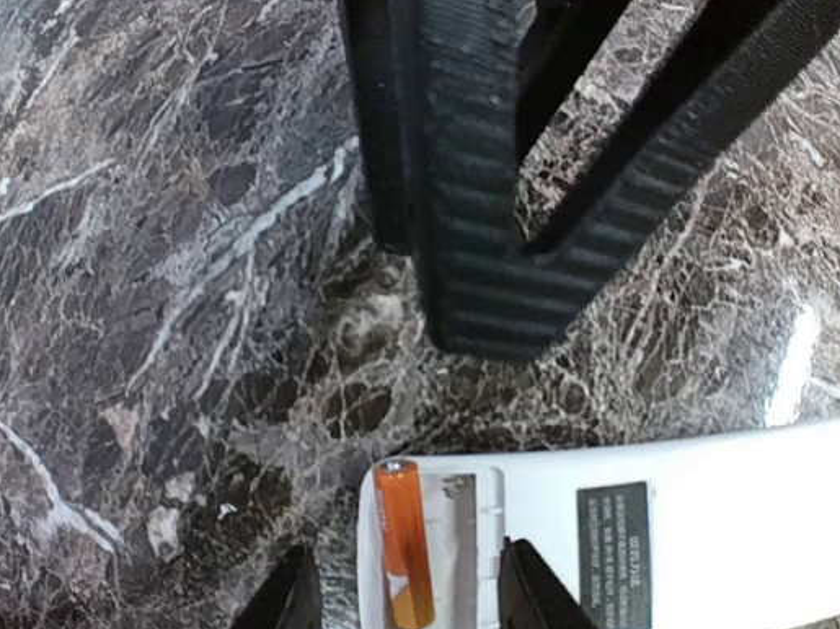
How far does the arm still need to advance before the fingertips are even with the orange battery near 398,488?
23 mm
